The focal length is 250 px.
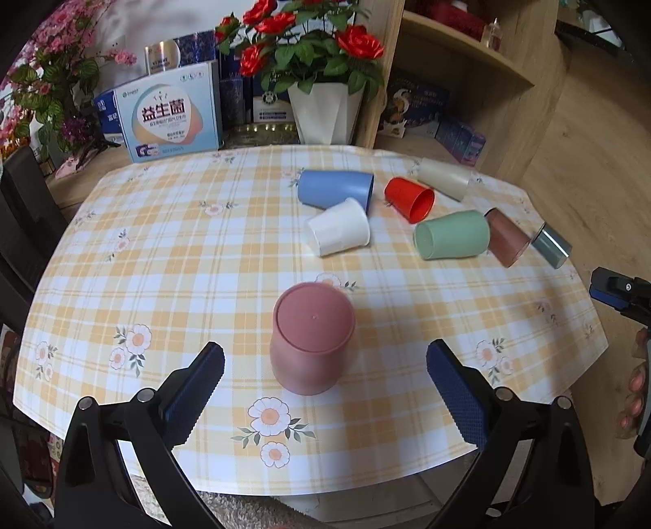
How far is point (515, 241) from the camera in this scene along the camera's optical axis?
31.9 centimetres

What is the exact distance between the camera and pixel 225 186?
1.296 ft

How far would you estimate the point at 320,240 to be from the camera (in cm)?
28.6

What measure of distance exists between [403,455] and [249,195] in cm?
41.0

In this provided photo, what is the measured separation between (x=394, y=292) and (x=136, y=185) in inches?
20.49

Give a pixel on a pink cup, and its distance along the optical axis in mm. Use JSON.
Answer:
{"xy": [311, 337], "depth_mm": 147}

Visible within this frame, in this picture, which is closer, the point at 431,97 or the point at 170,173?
the point at 170,173

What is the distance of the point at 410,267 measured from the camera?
1.069 feet

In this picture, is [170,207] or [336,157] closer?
[170,207]

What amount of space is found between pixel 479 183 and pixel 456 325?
18.24 inches

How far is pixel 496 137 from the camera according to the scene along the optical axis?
0.53 meters

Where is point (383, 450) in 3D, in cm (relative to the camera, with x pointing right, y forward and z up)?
(5.6, 18.7, -16.9)

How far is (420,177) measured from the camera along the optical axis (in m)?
0.46

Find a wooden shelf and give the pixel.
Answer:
(468, 53)

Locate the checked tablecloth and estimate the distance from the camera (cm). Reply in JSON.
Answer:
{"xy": [182, 265], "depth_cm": 28.8}

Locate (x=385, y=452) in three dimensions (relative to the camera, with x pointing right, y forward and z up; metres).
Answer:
(0.058, 0.186, -0.171)

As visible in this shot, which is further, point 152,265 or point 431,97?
point 431,97

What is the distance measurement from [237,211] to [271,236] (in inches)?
3.07

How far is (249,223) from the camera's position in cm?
34.4

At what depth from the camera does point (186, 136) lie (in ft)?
1.60
